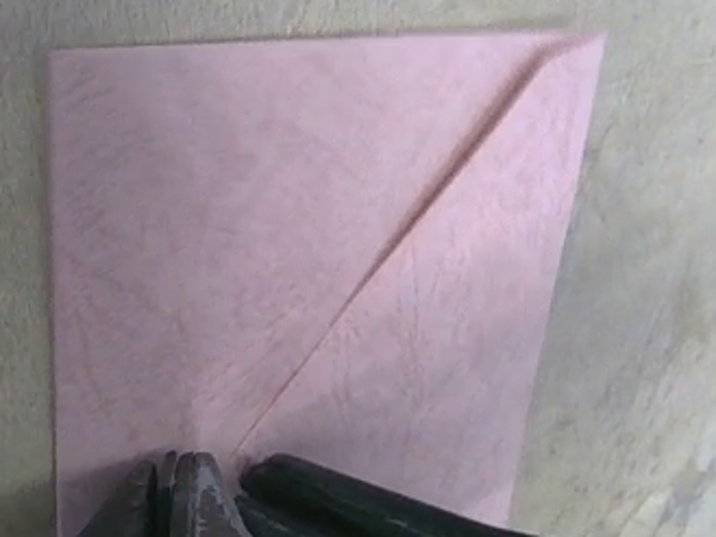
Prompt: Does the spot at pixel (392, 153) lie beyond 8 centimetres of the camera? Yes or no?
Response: yes

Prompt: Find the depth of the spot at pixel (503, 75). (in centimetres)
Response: Approximately 17.5 centimetres.

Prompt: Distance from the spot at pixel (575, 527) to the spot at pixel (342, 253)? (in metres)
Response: About 0.136 metres, straight-line.

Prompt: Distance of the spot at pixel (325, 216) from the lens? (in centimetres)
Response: That's 15.5 centimetres.

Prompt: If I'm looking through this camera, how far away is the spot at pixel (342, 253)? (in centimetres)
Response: Maybe 16.1 centimetres.

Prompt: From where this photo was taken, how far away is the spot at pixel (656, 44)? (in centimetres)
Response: Its depth is about 20.6 centimetres.

